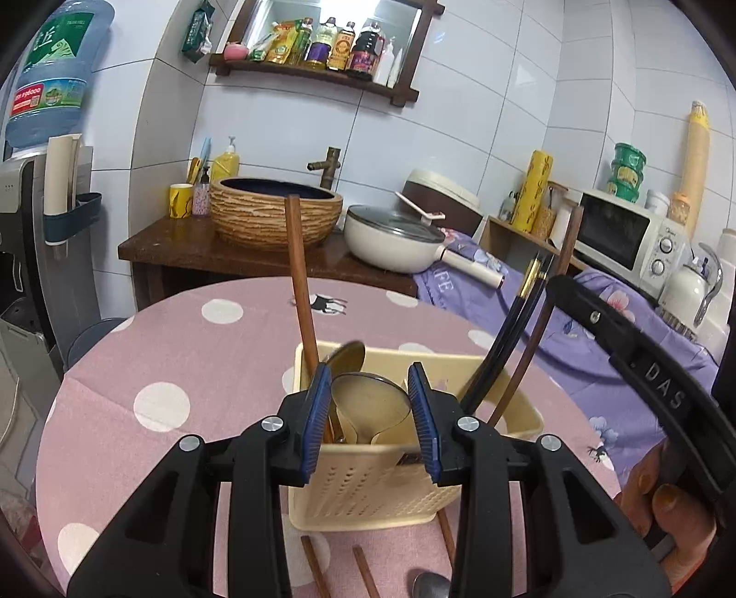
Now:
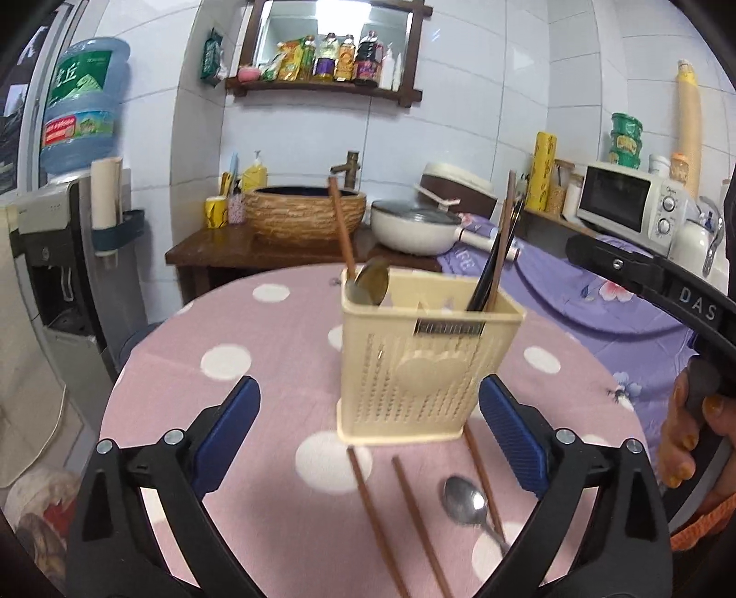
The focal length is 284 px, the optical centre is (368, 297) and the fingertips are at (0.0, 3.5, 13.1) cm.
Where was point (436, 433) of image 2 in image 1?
[405, 520]
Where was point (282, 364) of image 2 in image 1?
[225, 416]
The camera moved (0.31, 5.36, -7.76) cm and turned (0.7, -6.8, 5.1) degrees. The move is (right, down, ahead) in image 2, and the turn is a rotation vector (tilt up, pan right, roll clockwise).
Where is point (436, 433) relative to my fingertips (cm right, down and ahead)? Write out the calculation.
Match in image 1: (405, 520)
Lens distortion: too large to triangulate
Depth by eye ≈ 26.0 cm
Right of the camera ≈ 7.0 cm
Down from the camera ≈ 13.9 cm
From the fingertips = (right, down, depth) - fingertips = (7.0, 13.9, 26.0) - (0.0, 3.5, 13.1) = (7.0, 10.4, 12.9) cm
If I closed now, would that point be between the fingertips? no
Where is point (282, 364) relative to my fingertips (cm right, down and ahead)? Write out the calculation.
Match in image 1: (225, 416)
Lens distortion: too large to triangulate
Depth by eye ≈ 34.4 cm
Right of the camera ≈ -11.0 cm
Down from the camera ≈ 8.6 cm
From the fingertips = (right, down, depth) - fingertips = (-11.0, 8.6, 34.4) - (0.0, 3.5, 13.1) = (-11.0, 5.1, 21.3) cm
If I closed now, would that point be between the fingertips? no
